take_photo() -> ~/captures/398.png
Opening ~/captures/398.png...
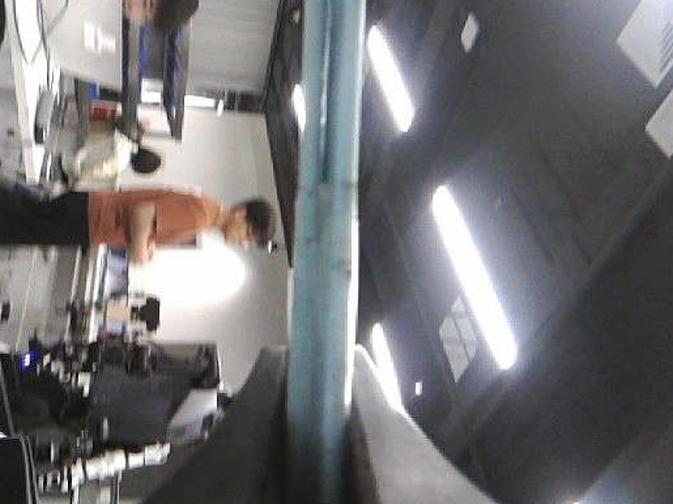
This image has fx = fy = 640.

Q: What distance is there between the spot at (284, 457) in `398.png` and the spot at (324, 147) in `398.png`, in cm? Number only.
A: 4.4
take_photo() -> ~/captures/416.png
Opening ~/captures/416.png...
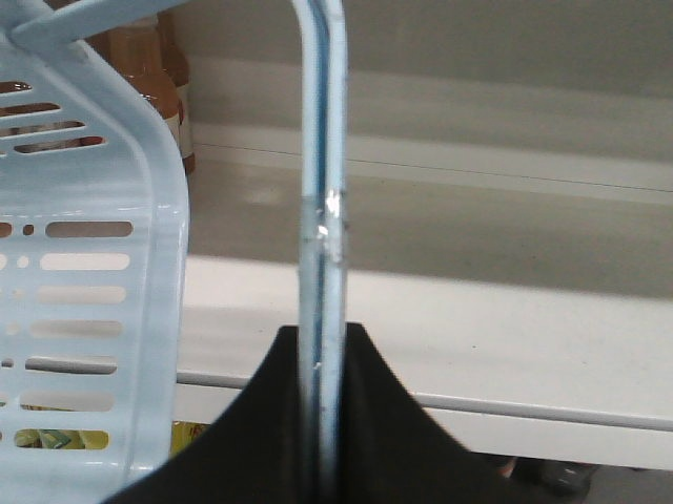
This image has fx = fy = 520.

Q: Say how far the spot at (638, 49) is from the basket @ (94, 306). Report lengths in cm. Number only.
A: 58.5
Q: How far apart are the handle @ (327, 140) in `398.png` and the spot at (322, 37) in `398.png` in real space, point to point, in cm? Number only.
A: 1.5
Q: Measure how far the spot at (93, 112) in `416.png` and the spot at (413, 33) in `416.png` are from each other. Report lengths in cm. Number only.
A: 43.0
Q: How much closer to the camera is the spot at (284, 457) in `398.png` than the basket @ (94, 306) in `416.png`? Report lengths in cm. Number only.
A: 13.7
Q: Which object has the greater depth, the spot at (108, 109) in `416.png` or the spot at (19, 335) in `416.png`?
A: spot at (19, 335) in `416.png`
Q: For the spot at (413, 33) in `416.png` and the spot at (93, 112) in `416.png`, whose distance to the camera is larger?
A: spot at (413, 33) in `416.png`
